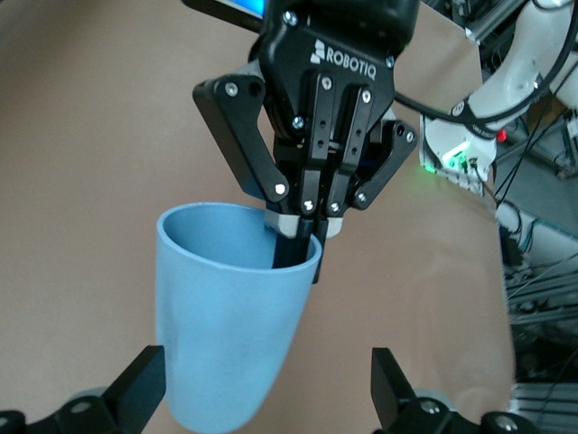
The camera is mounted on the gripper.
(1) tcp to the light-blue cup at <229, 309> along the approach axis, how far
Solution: Around 1.2 cm
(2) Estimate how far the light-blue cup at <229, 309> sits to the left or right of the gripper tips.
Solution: 2.1 cm to the left
